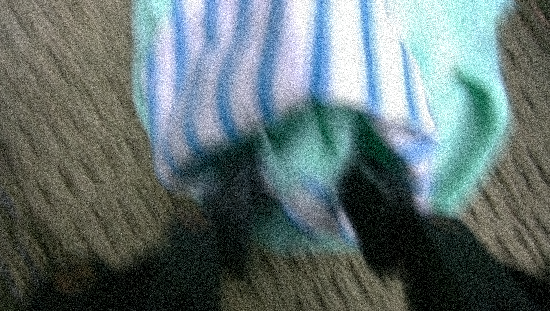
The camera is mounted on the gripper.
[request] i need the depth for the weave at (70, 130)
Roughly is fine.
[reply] 13 cm
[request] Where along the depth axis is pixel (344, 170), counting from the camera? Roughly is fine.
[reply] 9 cm
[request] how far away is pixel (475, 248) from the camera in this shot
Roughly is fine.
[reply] 6 cm
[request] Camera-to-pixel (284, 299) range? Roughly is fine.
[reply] 13 cm
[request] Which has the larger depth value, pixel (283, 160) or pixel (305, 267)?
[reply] pixel (305, 267)
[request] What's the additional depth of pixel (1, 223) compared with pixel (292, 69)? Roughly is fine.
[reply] 4 cm
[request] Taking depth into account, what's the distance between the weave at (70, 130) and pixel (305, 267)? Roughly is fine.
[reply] 12 cm
